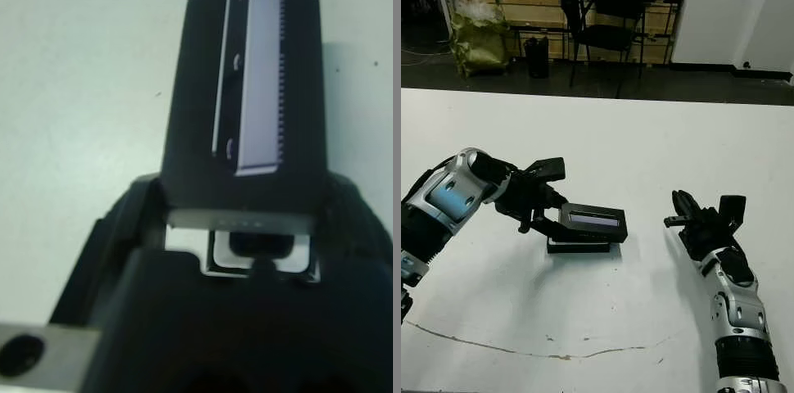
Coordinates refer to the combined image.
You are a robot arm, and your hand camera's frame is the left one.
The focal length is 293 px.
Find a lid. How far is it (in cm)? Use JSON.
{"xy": [246, 82], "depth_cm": 10.3}
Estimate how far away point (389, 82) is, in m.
0.159
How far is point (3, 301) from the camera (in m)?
0.160
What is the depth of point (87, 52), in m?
0.173
